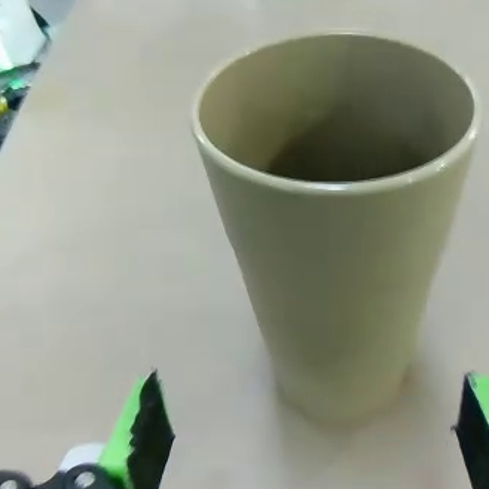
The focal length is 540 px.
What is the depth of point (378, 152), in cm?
21.8
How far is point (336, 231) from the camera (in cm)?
14.2
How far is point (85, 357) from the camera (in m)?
0.279
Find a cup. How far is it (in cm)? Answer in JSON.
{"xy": [338, 222], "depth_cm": 13.9}
